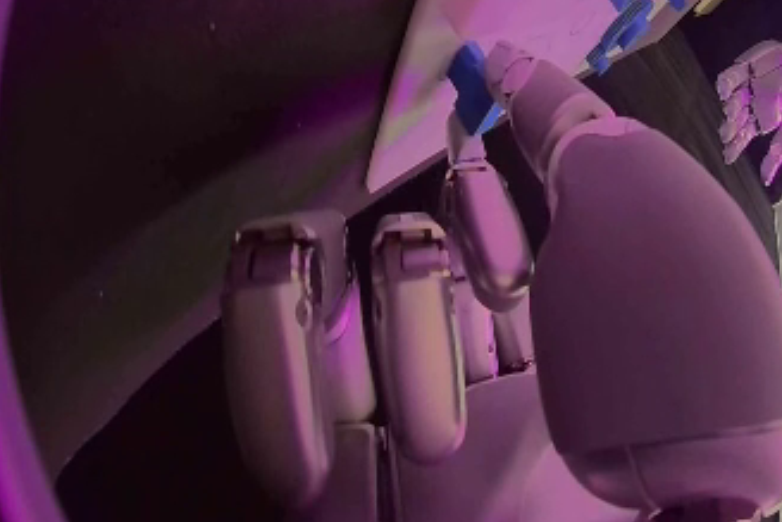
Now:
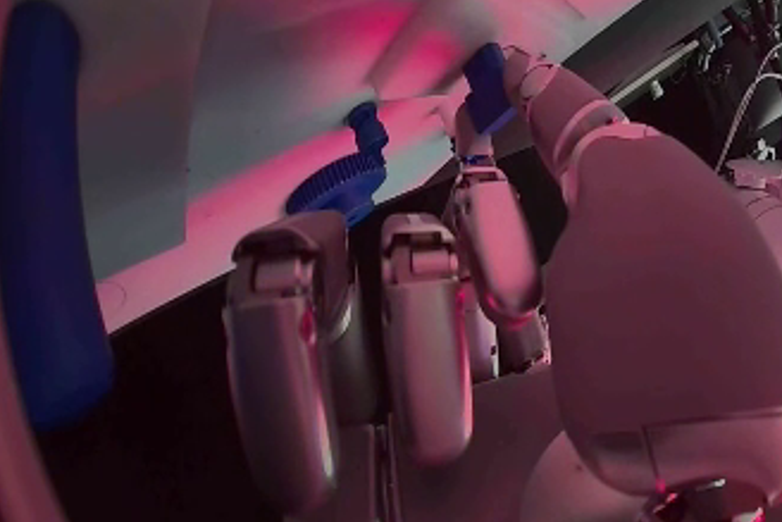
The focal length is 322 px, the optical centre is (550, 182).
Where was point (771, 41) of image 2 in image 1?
out of view
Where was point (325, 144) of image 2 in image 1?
out of view
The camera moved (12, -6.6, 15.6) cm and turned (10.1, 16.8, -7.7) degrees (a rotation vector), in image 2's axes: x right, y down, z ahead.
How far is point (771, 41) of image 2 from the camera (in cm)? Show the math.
In image 1: out of view, so can't triangulate
Depth ≈ 60.9 cm
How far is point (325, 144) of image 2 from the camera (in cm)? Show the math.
In image 1: out of view, so can't triangulate
Depth ≈ 12.3 cm
